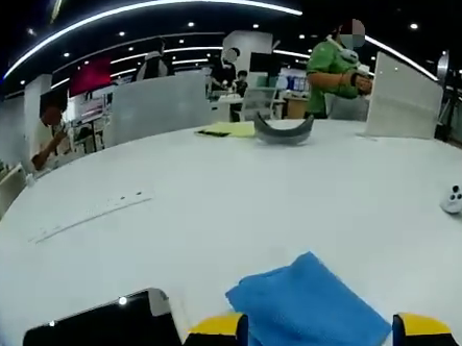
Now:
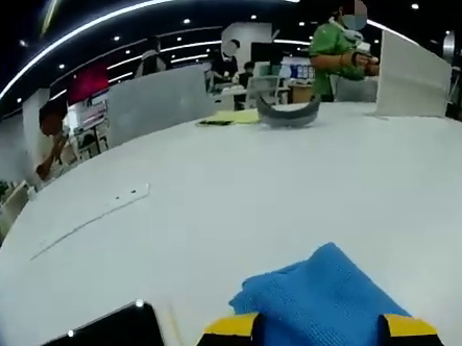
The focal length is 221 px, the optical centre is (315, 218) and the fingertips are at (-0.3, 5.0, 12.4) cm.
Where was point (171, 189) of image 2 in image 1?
[175, 194]
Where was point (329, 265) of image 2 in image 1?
[308, 271]
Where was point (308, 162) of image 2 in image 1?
[298, 179]
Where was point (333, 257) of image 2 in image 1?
[311, 265]
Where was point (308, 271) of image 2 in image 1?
[290, 275]
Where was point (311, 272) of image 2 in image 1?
[293, 276]
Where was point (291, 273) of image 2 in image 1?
[276, 276]
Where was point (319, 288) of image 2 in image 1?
[301, 290]
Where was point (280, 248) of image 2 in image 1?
[270, 253]
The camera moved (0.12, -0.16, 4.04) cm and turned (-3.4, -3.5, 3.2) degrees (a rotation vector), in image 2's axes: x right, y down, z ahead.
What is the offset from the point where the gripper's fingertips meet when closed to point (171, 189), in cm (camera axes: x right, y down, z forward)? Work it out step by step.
Match in image 1: (175, 194)
Lens distortion: large, but it has little effect on this depth
With the camera's turn undone = (175, 194) rotated by (3.4, 3.5, -3.2) degrees = (191, 189)
Disparity in x = 191 − 171 = 20 px
Pixels from centre = 191 − 315 = -124 px
Depth = (focal length × move right − pixels from centre × move ahead) ÷ disparity = (221 × 0.12 − (-124) × 4.04) ÷ 20 = (26.52 − (-500.96)) ÷ 20 = 527.48 ÷ 20 = 26.4 cm
Right of the camera ≈ -20.4 cm
Down from the camera ≈ -4.2 cm
From the fingertips = (right, down, depth) − fingertips = (-20.4, -4.2, 26.4) − (-0.3, 5.0, 12.4) = (-20.1, -9.2, 14.0) cm
Is that point where the fingertips would close? no
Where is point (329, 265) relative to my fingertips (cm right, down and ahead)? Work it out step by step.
Match in image 1: (308, 271)
Lens distortion: too large to triangulate
Estimated depth ≈ 14.6 cm
Right of the camera = (x − centre x) × depth ÷ focal length = (329 − 315) × 14.6 ÷ 221 = 0.9 cm
Down from the camera = (y − centre y) × depth ÷ focal length = (265 − 218) × 14.6 ÷ 221 = 3.1 cm
From the fingertips = (right, down, depth) − fingertips = (0.9, 3.1, 14.6) − (-0.3, 5.0, 12.4) = (1.2, -1.9, 2.2) cm
Is that point where the fingertips would close? no
